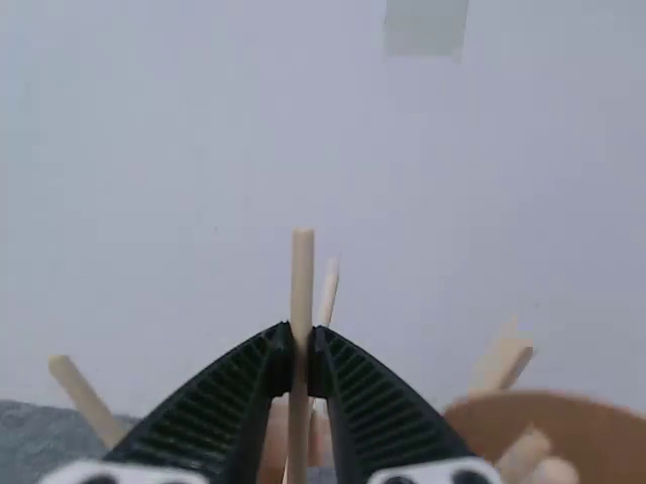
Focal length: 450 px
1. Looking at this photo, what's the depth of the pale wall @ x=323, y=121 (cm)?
33.4 centimetres
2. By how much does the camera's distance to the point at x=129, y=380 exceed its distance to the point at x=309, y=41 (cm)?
10.0 centimetres
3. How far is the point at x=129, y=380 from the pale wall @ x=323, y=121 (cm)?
29.6 centimetres
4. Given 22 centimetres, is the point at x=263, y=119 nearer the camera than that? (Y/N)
N
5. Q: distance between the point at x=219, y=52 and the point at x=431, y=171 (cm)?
17.9 centimetres
